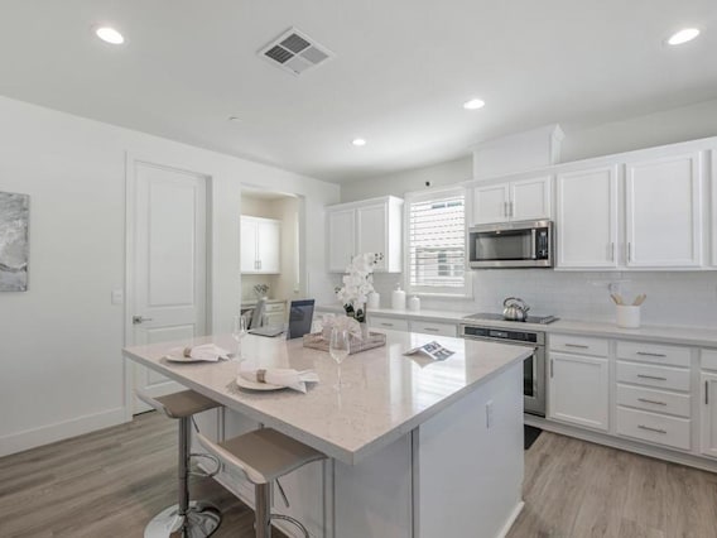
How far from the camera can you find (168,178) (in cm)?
382

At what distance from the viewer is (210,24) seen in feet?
6.60

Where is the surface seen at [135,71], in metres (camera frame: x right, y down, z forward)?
(-1.50, -1.33, 2.45)

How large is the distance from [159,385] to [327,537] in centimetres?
291

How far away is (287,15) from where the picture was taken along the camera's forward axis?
1969mm

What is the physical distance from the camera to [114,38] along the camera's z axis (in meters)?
2.10

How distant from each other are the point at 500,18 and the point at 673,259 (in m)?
2.29

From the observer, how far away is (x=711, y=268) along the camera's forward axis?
2.83 m

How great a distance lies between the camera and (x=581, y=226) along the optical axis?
337 cm

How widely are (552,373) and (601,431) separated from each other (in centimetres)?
53

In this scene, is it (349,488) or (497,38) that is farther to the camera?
(497,38)

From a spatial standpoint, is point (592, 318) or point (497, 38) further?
point (592, 318)

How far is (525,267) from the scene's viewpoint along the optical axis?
3545mm

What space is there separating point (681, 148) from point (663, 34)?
43.0 inches

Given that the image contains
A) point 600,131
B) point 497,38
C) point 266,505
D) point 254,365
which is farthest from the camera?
point 600,131

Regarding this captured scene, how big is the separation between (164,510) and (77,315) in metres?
1.92

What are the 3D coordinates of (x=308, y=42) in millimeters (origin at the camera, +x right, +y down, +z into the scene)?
(-298, -1340, 2188)

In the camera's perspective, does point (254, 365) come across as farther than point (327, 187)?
No

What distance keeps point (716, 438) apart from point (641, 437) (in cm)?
41

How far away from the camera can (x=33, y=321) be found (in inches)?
113

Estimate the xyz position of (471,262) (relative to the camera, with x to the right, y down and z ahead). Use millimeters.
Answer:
(1178, -73, 3956)

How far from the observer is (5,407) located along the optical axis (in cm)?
274

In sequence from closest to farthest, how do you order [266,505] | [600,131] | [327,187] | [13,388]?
[266,505] < [13,388] < [600,131] < [327,187]
